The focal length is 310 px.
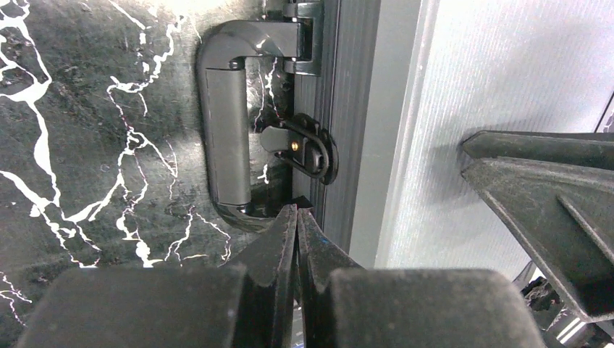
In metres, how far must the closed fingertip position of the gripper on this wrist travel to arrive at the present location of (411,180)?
0.060

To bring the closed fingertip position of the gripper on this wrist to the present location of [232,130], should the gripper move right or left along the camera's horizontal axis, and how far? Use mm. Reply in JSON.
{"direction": "left", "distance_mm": 39}

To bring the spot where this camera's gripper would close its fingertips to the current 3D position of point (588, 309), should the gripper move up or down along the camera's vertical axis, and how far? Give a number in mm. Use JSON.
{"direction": "down", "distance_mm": 37}

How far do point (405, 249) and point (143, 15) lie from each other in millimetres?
192

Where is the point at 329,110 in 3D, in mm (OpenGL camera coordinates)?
(15, 36, -168)

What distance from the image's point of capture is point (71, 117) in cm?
16.8

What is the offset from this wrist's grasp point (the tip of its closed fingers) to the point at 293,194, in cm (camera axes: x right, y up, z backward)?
(-0.3, 0.5, -8.6)

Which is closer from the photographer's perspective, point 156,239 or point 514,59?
point 514,59

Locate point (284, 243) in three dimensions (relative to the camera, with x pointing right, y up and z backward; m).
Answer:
(-0.005, -0.021, -0.098)

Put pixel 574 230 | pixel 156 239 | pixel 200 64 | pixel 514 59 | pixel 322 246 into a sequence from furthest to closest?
pixel 156 239
pixel 200 64
pixel 514 59
pixel 574 230
pixel 322 246

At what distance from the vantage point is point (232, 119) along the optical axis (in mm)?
184

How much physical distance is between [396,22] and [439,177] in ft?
0.274

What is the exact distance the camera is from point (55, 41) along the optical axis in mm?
152

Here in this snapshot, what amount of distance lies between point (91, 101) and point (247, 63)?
0.296ft

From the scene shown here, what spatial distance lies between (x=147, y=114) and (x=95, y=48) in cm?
4.1

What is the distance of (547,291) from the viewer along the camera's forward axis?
0.343 meters

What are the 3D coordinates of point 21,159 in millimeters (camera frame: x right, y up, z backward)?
(-150, 9, -166)

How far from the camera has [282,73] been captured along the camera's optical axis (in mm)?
208

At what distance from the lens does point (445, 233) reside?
0.192 metres

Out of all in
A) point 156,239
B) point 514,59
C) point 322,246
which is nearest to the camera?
point 322,246

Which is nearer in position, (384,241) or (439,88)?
(439,88)

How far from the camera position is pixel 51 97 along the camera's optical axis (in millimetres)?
160

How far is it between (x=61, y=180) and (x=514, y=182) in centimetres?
23.3

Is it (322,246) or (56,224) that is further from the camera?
(56,224)

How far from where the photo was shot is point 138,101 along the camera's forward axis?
17.9 cm

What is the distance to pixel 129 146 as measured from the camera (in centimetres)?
18.7

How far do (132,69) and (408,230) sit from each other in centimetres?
17.7
